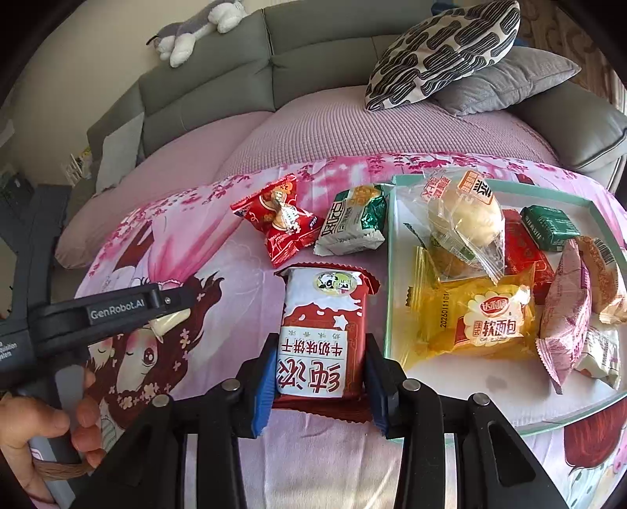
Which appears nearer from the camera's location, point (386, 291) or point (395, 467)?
point (395, 467)

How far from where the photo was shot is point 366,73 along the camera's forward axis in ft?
1.93

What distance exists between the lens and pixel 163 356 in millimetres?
197

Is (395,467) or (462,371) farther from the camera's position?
(462,371)

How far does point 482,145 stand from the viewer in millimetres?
282

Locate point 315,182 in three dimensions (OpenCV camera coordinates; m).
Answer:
(-0.003, -0.119, 0.290)

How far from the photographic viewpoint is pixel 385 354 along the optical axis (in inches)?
4.99

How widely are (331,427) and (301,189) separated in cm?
26.0

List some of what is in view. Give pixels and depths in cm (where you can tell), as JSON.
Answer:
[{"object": "tray", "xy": [396, 250], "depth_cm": 17.6}, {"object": "sofa", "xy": [220, 74]}]

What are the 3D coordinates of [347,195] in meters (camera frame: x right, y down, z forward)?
(0.027, -0.075, 0.215)

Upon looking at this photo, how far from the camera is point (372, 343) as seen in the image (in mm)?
106

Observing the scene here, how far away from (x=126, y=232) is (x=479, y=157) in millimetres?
628

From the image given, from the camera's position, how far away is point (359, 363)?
0.10 meters

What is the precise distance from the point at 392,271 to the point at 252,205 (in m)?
0.14

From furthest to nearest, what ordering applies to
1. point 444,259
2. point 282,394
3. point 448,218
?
point 444,259
point 448,218
point 282,394

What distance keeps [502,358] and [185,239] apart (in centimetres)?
36.7

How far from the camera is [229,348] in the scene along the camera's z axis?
0.610 feet

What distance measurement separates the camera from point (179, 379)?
0.584 ft
